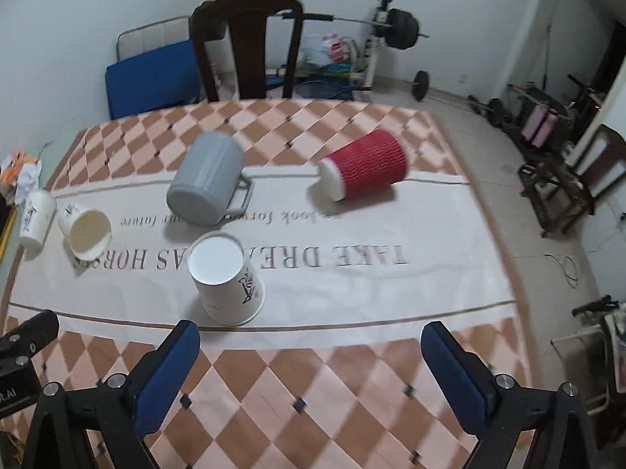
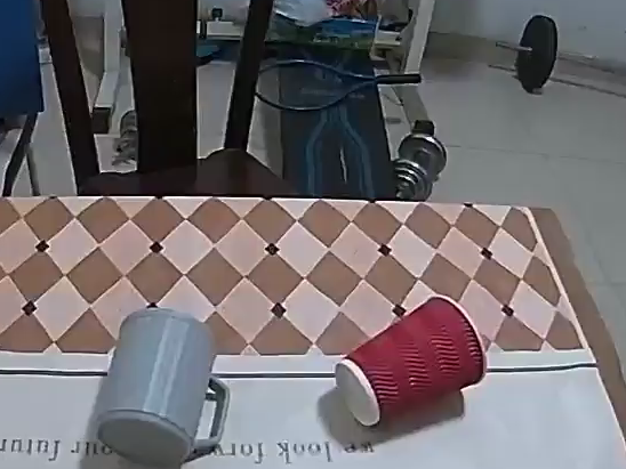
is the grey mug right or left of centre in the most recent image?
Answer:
left
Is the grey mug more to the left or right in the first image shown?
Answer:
left
